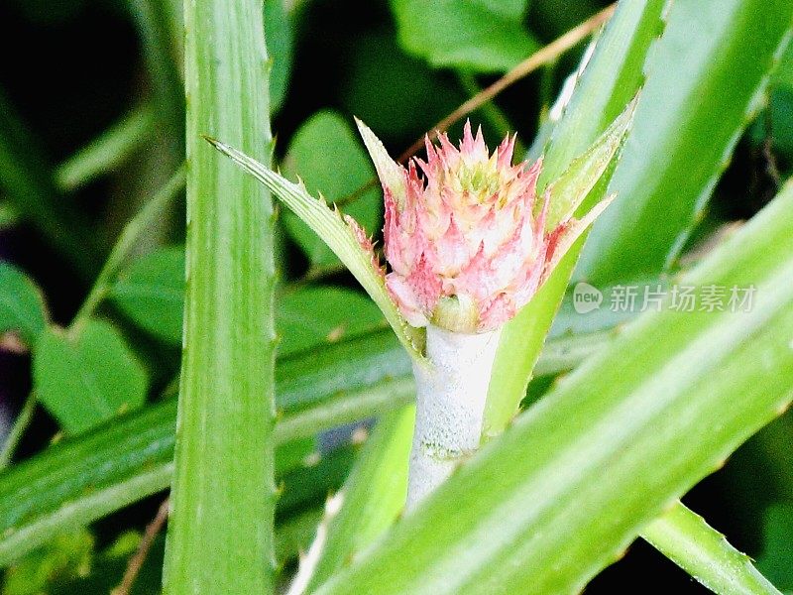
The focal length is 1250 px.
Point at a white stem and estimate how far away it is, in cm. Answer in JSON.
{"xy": [449, 407], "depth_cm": 39.5}
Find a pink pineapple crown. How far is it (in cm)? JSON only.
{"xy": [468, 232], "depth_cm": 34.9}
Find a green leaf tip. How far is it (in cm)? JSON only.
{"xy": [334, 239], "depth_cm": 36.2}
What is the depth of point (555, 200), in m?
0.39
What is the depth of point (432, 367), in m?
0.38
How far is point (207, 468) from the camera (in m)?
0.45
